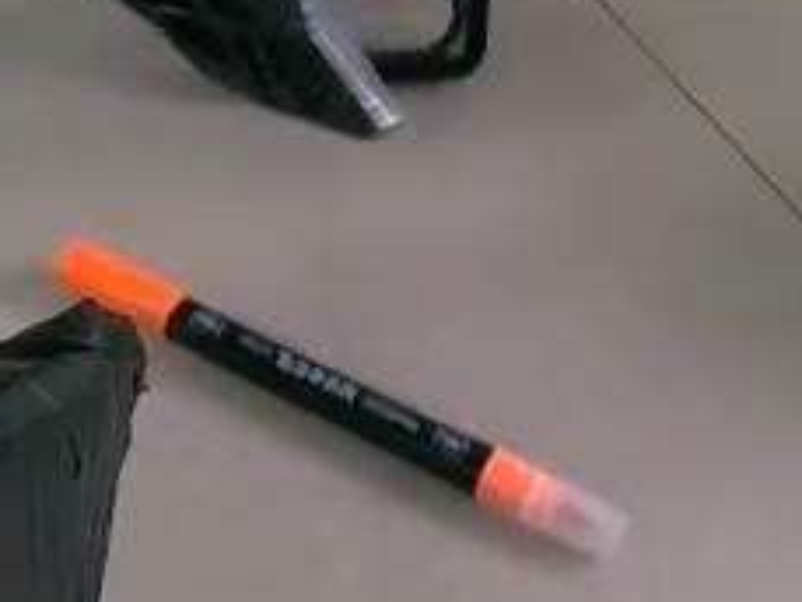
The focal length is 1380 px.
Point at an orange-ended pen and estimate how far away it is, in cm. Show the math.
Position in the image: (492, 474)
Edges: (58, 259), (619, 539)
Apparent size = sqrt((619 - 58)^2 + (539 - 259)^2) = 627 px
Physical size: about 14.4 cm
Distance from the camera = focal length * physical size / apparent size = 1380 * 14.4 / 627 = 31.7 cm
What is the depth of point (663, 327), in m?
0.346
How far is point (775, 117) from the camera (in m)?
0.409
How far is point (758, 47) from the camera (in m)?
0.431
